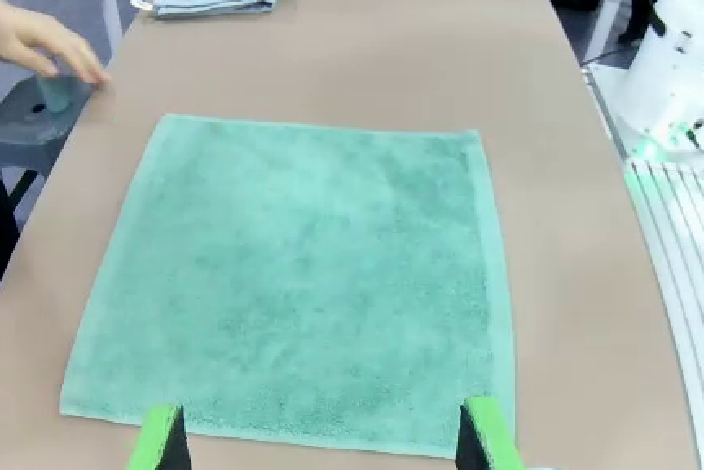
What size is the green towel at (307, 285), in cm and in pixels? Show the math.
Actual span ≈ 34.8 cm
Edge pixels: (99, 274), (507, 297)
Apparent span = √((507 - 99)² + (297 - 274)²) = 409 px
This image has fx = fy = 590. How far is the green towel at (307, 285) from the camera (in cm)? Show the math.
Distance = focal length × actual span / apparent span = 590 × 34.8 / 409 = 50.2 cm
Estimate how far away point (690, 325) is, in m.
0.637
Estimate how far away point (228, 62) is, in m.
0.669
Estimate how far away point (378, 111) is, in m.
0.621
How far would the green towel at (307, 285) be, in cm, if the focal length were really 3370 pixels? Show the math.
Distance = focal length × actual span / apparent span = 3370 × 34.8 / 409 = 286.7 cm
